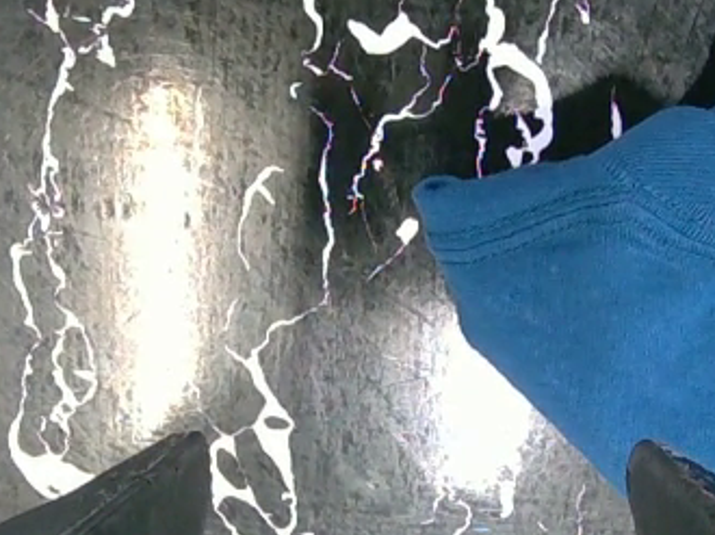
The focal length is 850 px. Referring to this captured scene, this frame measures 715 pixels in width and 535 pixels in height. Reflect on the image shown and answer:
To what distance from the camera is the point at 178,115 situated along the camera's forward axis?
216mm

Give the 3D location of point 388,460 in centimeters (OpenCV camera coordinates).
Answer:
(0.9, 5.6, 23.9)

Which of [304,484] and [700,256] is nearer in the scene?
[700,256]

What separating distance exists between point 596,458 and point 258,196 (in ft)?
0.351

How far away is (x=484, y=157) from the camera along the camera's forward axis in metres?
0.217

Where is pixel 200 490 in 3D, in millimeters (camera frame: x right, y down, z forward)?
(-27, 38, 143)

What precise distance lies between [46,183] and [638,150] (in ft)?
0.470

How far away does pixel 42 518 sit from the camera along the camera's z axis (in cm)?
10.2

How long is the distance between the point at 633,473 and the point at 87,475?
0.530ft

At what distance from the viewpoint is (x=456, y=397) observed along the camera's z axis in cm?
23.4

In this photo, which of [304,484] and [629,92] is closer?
[629,92]

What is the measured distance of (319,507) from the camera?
0.244 metres

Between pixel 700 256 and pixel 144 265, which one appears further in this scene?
pixel 144 265

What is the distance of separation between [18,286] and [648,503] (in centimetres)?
16.9

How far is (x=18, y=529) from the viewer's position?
0.323 feet

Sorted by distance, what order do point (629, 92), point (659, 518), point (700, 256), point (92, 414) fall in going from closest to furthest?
point (659, 518) → point (700, 256) → point (629, 92) → point (92, 414)

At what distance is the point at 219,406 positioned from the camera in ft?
0.773

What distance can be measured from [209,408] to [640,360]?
118 millimetres

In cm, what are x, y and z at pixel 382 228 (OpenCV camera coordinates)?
(0.7, -1.0, 22.2)

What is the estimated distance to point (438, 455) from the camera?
0.239 meters

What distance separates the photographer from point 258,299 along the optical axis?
22.8 centimetres

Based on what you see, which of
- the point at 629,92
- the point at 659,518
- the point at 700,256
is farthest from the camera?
the point at 629,92

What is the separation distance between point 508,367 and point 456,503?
0.229 feet
